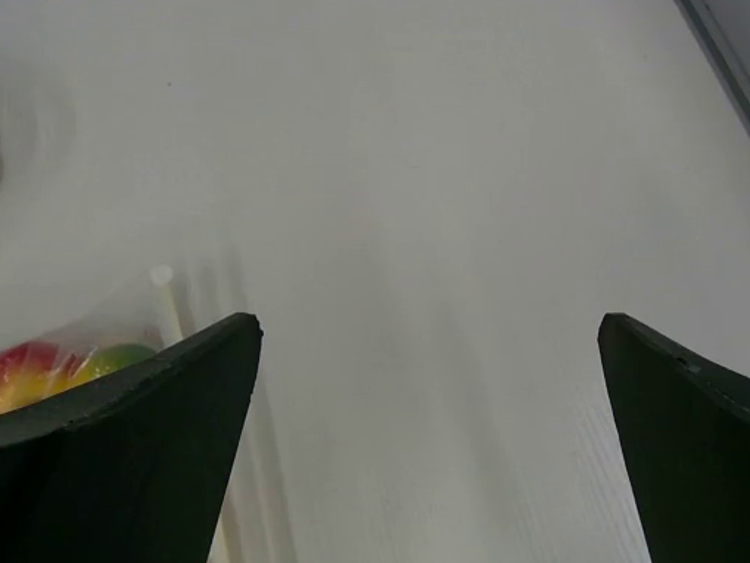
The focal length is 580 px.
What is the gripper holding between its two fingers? It is holding nothing, as the space between the fingers is empty.
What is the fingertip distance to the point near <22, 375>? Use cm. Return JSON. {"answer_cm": 36.5}
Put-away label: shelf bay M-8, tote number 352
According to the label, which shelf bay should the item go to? M-8
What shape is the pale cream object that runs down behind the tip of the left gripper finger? It is long, thin and straight, with a rounded end.
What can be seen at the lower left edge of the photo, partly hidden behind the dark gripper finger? something red, yellow and green in clear plastic
